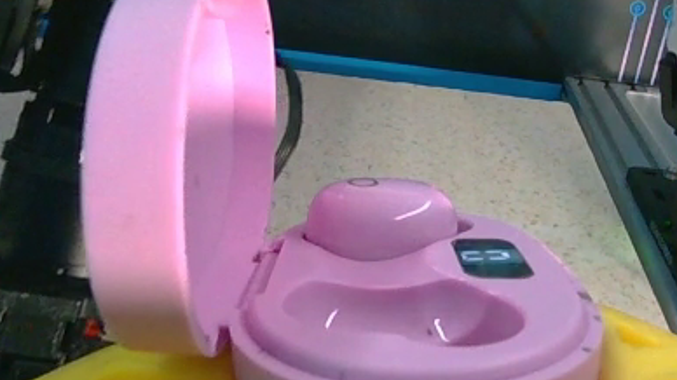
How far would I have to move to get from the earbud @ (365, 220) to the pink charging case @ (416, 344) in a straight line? 2.1 cm
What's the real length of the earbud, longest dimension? 1.9 cm
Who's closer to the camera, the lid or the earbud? the lid
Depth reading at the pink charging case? 5.9 cm
